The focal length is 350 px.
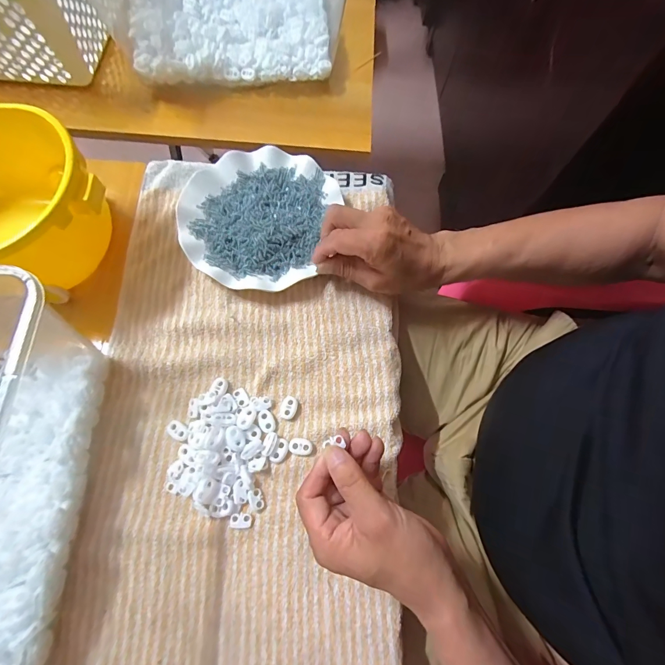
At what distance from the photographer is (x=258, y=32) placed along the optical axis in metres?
0.489

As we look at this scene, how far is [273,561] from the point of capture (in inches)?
11.97

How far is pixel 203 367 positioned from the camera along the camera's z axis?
0.354 meters

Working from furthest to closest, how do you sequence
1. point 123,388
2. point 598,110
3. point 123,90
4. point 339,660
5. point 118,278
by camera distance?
point 598,110 → point 123,90 → point 118,278 → point 123,388 → point 339,660

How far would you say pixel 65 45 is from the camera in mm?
435

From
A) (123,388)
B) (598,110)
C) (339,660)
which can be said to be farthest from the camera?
(598,110)

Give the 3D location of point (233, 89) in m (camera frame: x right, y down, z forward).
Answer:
(-0.138, -0.335, 0.491)

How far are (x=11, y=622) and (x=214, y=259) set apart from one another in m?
0.330

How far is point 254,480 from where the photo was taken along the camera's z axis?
0.321 meters

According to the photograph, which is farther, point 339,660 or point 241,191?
point 241,191

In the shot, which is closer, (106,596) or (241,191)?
(106,596)

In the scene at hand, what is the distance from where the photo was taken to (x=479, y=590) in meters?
0.353

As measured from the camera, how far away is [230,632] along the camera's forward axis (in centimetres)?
28.4

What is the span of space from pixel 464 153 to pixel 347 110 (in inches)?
40.18

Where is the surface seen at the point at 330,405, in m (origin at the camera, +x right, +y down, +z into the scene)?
(-0.003, 0.073, 0.350)

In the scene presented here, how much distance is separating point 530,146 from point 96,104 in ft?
4.304

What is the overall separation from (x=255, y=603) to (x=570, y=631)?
0.249 metres

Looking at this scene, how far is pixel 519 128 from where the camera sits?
1.217 metres

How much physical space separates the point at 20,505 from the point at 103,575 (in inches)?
3.55

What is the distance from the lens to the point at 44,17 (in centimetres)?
40.2

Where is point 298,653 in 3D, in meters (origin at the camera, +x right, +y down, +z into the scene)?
(-0.028, 0.262, 0.283)

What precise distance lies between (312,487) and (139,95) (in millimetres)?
547

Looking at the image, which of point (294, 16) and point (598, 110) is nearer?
point (294, 16)
